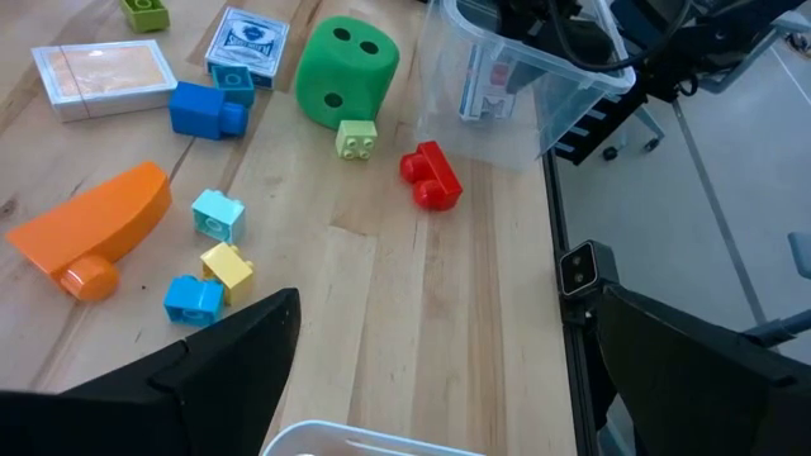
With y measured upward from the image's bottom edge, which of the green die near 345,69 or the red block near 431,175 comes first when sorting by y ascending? the red block
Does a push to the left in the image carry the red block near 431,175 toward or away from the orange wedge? toward
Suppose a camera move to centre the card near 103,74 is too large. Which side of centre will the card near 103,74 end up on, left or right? right
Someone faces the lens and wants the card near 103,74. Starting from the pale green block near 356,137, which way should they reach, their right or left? right
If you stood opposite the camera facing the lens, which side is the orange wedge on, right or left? right
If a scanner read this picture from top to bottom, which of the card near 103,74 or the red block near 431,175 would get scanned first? the card
